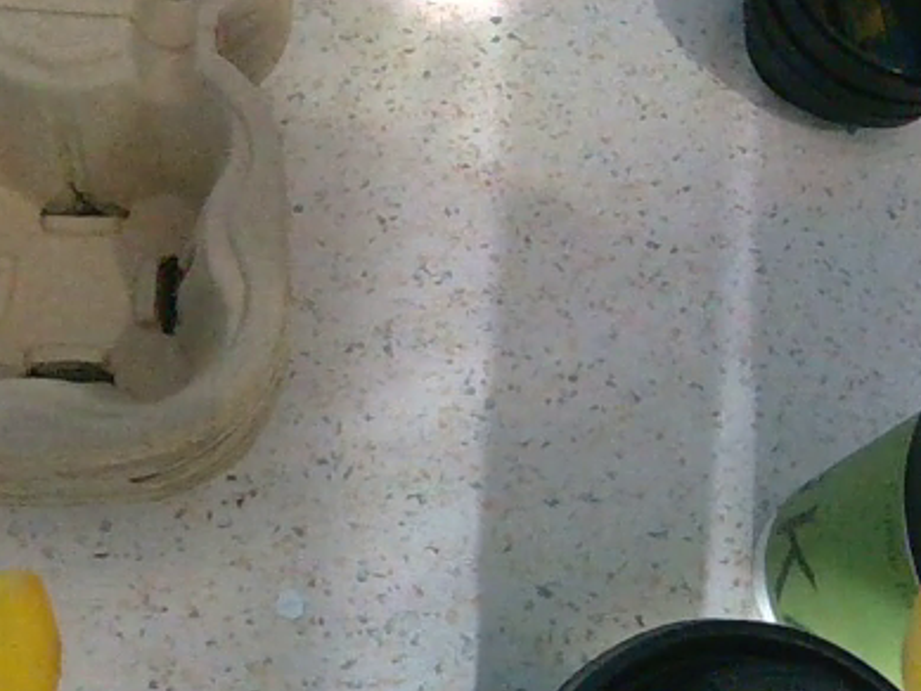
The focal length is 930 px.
how far do the fingers have to go forward to get to the cardboard cup carrier located at [62, 126]
A) 42.9 centimetres
B) 25.2 centimetres
C) 14.8 centimetres
D) 8.7 centimetres
C
how do i move the hand so it points straight at the cardboard cup carrier located at [62, 126], left/right and up/down
A) left 10.2 centimetres, up 0.7 centimetres
B) right 10.2 centimetres, up 0.7 centimetres
A
